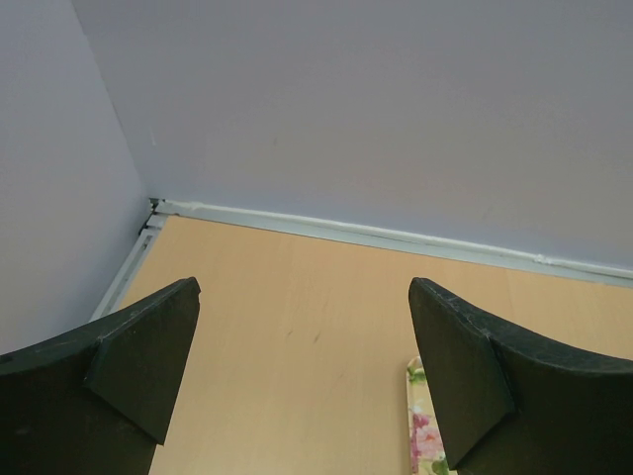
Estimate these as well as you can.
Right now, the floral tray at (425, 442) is 335 millimetres from the gripper tips.
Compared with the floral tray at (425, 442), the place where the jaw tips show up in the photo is higher.
